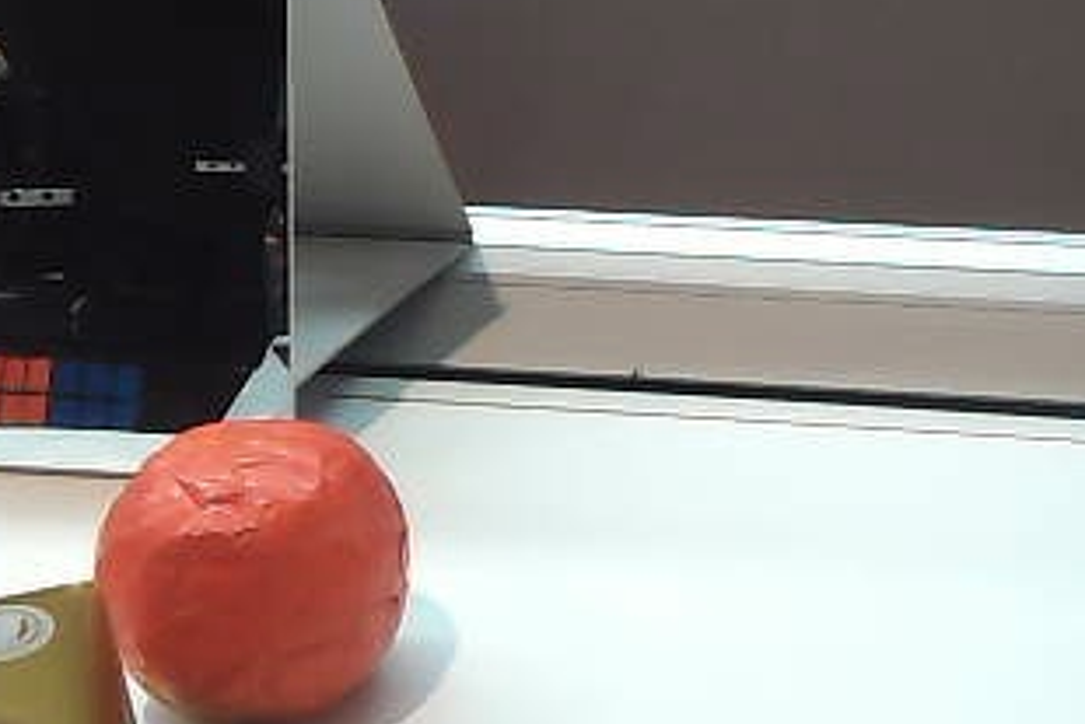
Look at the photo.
Q1. is the orange ball thinner than 30 millimetres across
A) Yes B) No
A1. B

